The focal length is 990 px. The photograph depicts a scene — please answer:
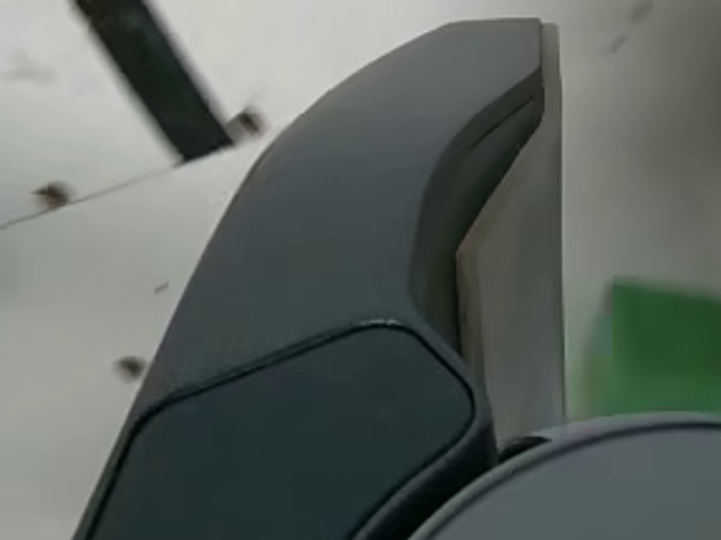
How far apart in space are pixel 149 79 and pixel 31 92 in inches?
1.32

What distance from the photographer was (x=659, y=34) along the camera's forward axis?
0.803 feet

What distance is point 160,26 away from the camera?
0.265 metres

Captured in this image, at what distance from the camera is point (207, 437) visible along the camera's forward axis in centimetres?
7.5

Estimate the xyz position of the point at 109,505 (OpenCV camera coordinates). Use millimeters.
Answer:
(-17, 16, 73)

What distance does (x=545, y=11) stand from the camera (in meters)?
0.246

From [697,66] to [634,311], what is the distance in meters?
0.079

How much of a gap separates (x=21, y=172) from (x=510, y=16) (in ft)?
0.487

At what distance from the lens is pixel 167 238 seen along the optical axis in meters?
0.307

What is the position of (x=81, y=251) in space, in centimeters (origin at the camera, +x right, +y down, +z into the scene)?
(-8.2, -0.7, 31.4)

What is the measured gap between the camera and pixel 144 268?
0.315 meters

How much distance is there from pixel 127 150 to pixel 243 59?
0.046 meters

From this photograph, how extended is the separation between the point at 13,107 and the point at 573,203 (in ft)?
0.520

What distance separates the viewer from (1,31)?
0.273m

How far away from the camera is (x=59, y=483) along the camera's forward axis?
0.380m

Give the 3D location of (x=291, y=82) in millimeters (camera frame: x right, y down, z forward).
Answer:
(-18, -51, 270)

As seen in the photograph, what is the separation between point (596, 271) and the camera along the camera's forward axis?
0.292m
